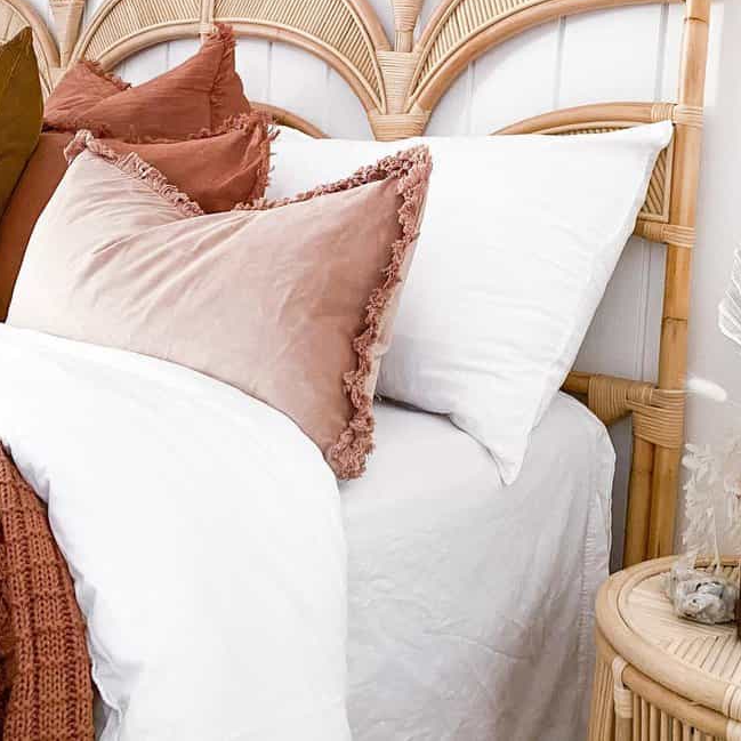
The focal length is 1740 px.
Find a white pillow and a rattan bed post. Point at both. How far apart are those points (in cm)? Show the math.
White pillow: at (497, 265), depth: about 208.2 cm
Rattan bed post: at (675, 303), depth: about 218.5 cm
Gap across the image: about 23.6 cm
Depth gap = 218.5 - 208.2 = 10.3 cm
Straight-line distance = sqrt(gap across the image^2 + depth gap^2) = sqrt(23.6^2 + 10.3^2) = 25.7 cm
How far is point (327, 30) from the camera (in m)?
2.687
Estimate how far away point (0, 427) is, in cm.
162.9
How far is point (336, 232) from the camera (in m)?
1.849
